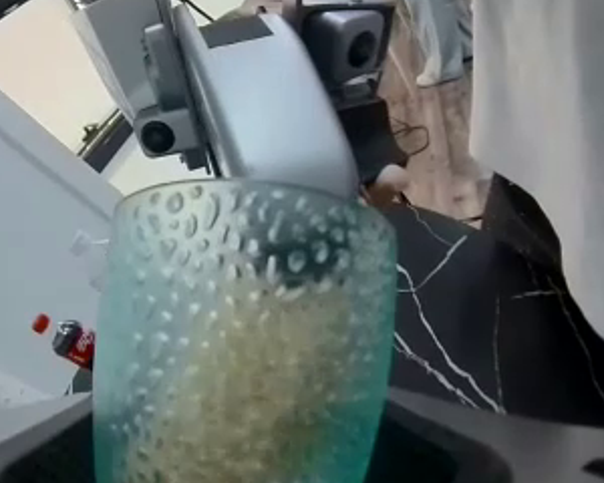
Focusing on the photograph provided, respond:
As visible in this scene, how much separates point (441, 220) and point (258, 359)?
29.9 centimetres

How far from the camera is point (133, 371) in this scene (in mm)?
63

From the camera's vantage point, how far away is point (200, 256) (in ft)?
0.215

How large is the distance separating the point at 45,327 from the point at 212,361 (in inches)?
17.51

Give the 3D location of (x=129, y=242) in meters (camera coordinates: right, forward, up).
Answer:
(-0.043, 0.068, 0.000)

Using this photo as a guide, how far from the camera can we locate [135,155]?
1197 millimetres

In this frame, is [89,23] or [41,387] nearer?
[89,23]

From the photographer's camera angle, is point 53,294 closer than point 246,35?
No

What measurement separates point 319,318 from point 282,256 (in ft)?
0.057

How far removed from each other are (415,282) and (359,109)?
19.5cm

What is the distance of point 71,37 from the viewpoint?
1.041 meters

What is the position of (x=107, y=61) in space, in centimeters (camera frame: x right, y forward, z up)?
(-7.7, 9.8, 7.7)

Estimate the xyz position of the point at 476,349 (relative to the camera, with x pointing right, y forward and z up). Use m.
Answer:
(0.140, 0.229, -0.082)

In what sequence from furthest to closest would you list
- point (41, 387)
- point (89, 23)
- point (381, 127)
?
point (41, 387)
point (381, 127)
point (89, 23)

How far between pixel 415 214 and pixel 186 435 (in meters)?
0.325

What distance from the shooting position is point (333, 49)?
0.120 m

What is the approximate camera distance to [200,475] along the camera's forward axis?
0.059m

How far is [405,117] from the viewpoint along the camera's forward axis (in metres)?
1.575

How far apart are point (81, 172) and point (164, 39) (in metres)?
0.898

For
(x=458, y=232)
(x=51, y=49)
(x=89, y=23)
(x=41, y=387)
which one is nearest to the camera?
(x=89, y=23)

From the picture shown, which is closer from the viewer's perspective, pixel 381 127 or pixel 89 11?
pixel 89 11

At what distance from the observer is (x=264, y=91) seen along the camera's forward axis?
0.065 m

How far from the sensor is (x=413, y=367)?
0.244 meters
